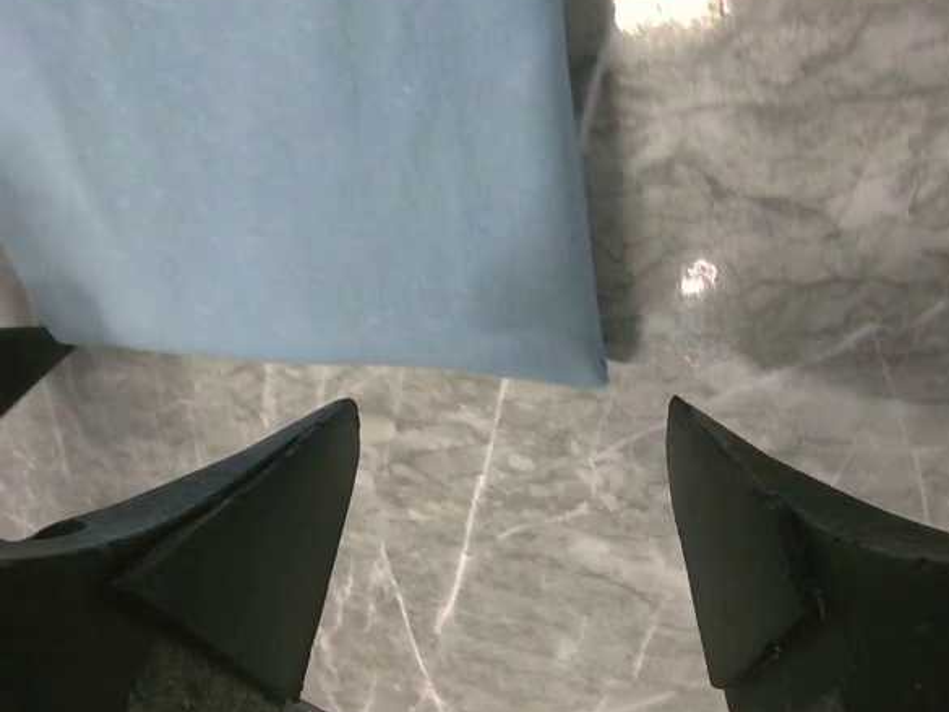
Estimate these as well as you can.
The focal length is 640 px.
(1) State the distance between the gripper fingertips and the grey-blue cloth located at <276, 154>. [metres] Answer in a sentence.
Solution: The gap from the gripper tips to the grey-blue cloth located at <276, 154> is around 0.112 metres.
